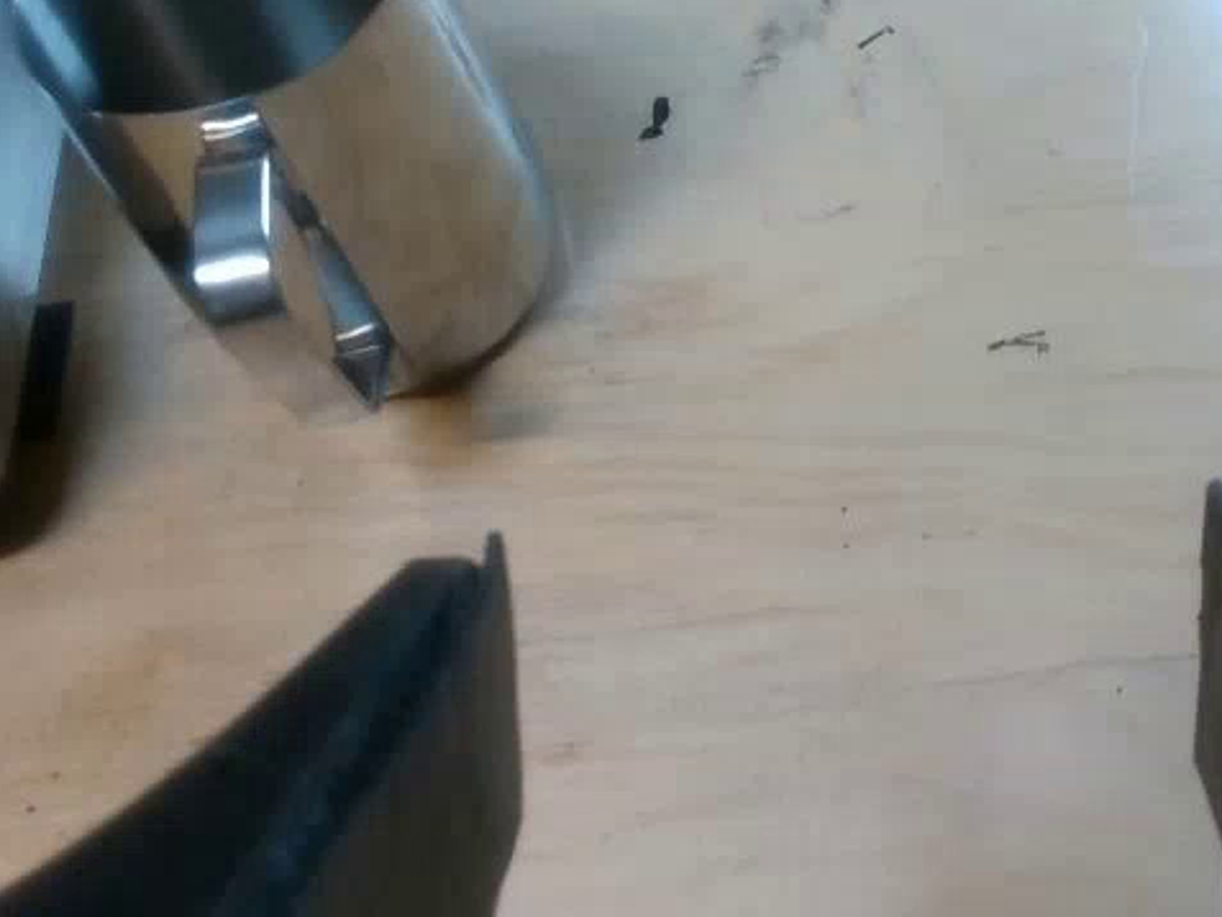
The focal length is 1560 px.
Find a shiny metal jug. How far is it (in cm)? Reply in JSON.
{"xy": [244, 39], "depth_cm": 31.7}
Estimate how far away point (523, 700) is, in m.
0.292
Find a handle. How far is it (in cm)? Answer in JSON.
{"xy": [283, 300], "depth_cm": 25.5}
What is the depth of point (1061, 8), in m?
0.379
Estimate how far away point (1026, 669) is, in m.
0.284
